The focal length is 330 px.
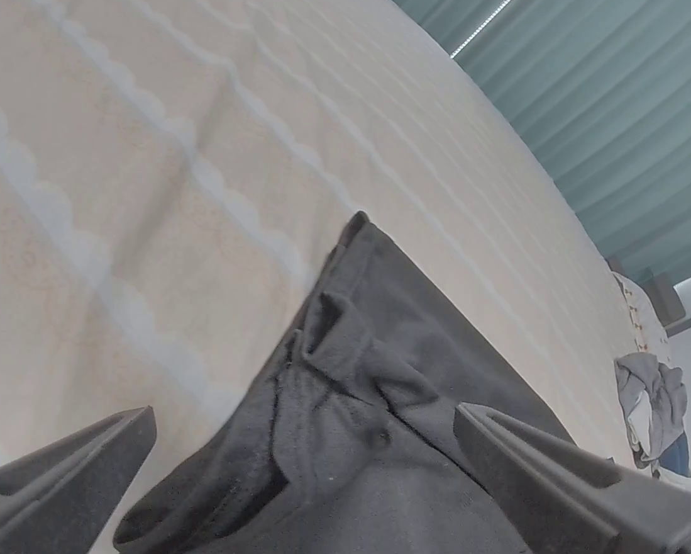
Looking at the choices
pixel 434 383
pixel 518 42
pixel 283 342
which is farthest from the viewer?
pixel 518 42

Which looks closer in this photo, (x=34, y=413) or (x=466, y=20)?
(x=34, y=413)

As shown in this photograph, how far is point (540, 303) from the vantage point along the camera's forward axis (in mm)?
395

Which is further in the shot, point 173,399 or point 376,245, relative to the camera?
point 376,245

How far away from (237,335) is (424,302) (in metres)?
0.130

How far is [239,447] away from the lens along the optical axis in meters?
0.108

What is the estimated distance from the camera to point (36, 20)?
109 mm

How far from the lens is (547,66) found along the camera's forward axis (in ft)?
3.874

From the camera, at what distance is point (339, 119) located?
10.48 inches

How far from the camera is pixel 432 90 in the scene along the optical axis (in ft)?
1.823

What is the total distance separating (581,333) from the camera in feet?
1.602

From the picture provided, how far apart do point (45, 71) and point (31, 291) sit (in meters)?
0.126

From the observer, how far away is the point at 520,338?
1.024ft

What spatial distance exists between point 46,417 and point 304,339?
10.8cm

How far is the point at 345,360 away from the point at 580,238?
1.151 m

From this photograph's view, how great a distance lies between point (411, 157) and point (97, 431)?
333mm

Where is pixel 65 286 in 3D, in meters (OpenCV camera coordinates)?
(-0.101, 0.005, 0.093)

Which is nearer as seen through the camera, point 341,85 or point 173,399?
point 173,399

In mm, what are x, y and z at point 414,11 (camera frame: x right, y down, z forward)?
(363, -1236, 1260)

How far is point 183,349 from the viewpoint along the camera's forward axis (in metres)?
0.116

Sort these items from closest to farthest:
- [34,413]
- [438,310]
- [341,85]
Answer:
[34,413]
[438,310]
[341,85]

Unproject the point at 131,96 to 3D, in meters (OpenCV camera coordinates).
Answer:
(-0.115, -0.099, 0.139)

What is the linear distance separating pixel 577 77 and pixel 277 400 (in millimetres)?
1748
